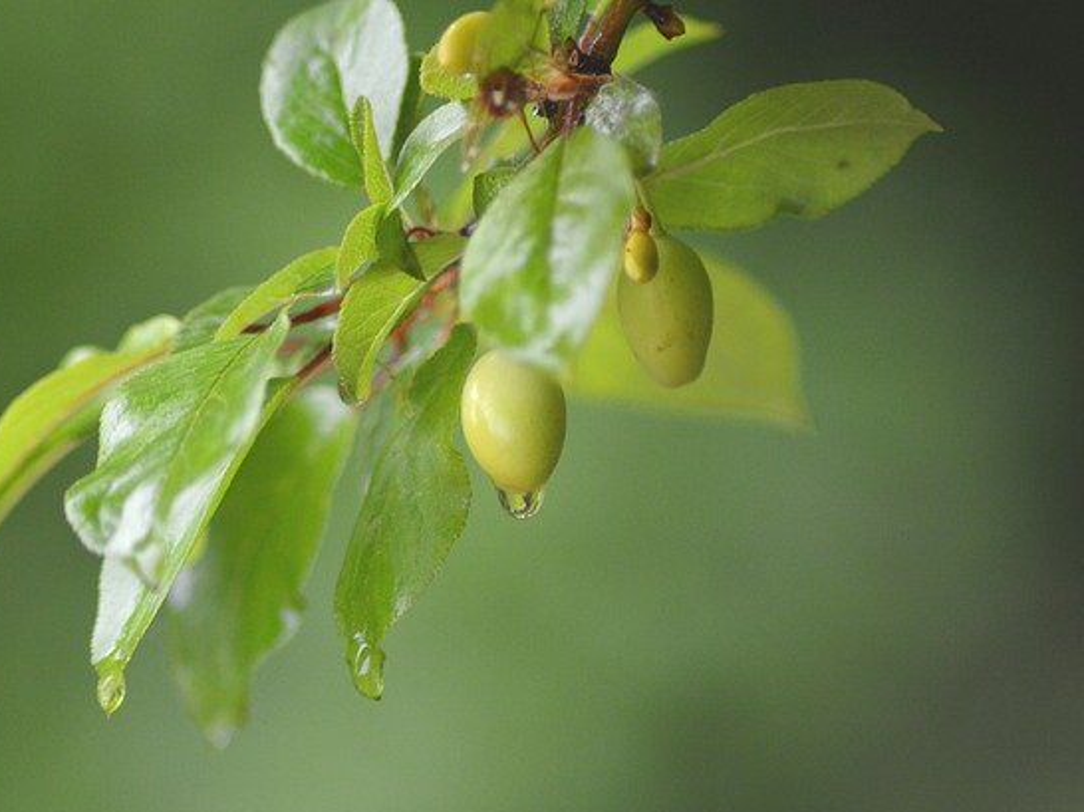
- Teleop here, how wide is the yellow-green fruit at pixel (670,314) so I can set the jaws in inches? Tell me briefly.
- The real-world width of the yellow-green fruit at pixel (670,314) is close to 0.5 inches.
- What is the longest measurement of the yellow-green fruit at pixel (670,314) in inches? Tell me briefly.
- Judging from the image, the yellow-green fruit at pixel (670,314) is about 0.8 inches long.
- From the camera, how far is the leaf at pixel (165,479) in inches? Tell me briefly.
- In this image, the depth of the leaf at pixel (165,479) is roughly 11.5 inches.
